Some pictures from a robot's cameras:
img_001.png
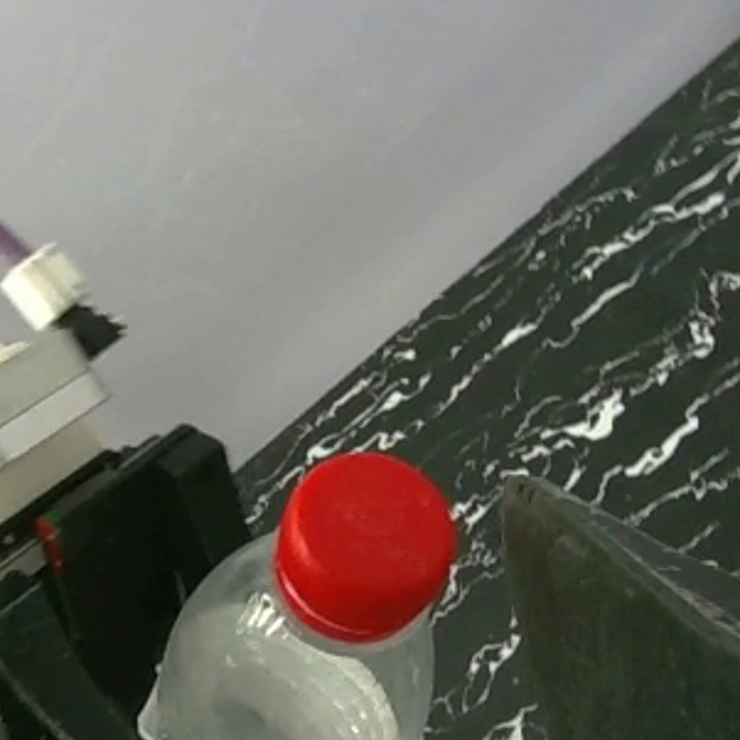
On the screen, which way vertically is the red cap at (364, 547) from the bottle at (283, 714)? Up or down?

up

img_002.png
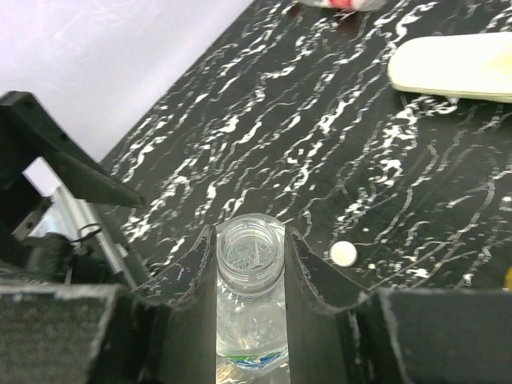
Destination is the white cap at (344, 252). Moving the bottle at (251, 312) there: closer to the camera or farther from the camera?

farther

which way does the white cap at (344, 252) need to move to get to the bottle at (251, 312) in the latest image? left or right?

left

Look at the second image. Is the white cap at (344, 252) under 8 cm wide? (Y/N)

Y

